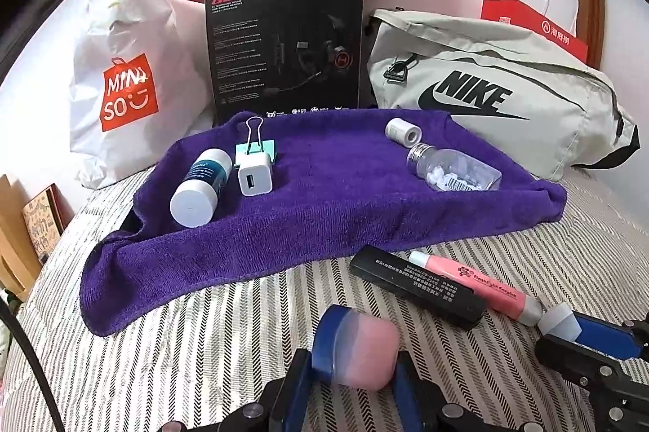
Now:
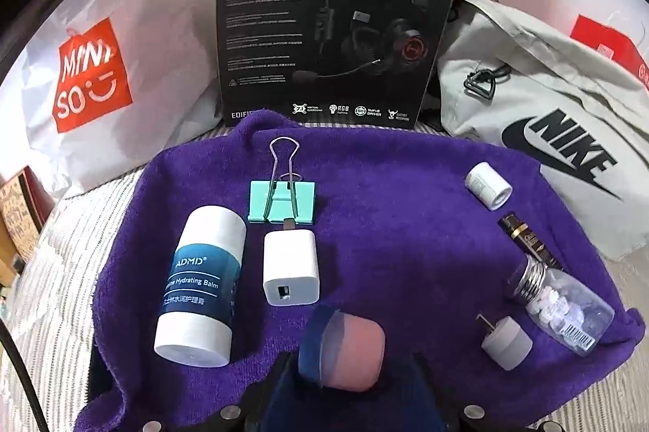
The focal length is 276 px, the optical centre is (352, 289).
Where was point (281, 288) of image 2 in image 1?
[248, 177]
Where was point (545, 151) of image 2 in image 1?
[452, 104]
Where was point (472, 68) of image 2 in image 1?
[391, 64]
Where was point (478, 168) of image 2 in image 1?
[392, 121]
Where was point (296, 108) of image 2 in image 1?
[269, 115]
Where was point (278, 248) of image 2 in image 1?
[248, 160]
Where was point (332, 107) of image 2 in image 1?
[294, 111]
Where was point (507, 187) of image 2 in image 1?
[413, 126]
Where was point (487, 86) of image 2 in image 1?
[401, 73]
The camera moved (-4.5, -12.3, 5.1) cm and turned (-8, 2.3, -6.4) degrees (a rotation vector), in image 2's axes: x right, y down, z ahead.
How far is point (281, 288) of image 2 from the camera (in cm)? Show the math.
Same point in image 1: (248, 177)
Lens distortion: too large to triangulate
Estimated depth ~ 12.5 cm
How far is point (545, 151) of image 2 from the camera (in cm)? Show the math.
Same point in image 1: (452, 104)
Lens distortion: too large to triangulate
Estimated depth ~ 19.7 cm
